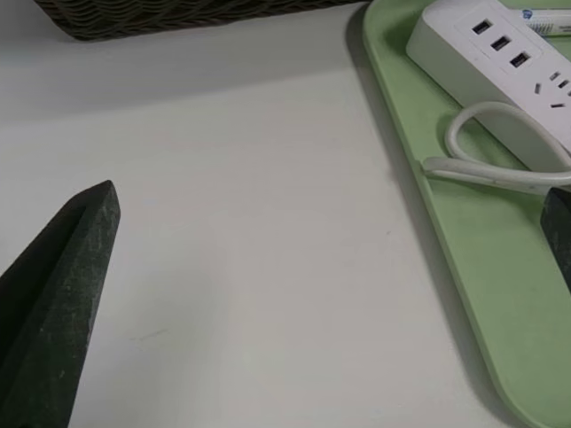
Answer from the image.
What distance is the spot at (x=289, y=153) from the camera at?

Roughly 30.9 cm

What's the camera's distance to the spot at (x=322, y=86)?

Roughly 33.0 cm

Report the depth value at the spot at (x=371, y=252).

Roughly 28.8 cm

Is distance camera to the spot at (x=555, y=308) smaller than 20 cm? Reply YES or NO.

NO

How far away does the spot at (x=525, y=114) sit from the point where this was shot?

Roughly 29.1 cm

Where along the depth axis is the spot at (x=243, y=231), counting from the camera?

Roughly 28.8 cm

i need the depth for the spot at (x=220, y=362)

Roughly 26.0 cm

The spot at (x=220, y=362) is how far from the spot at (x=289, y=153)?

Roughly 11.6 cm

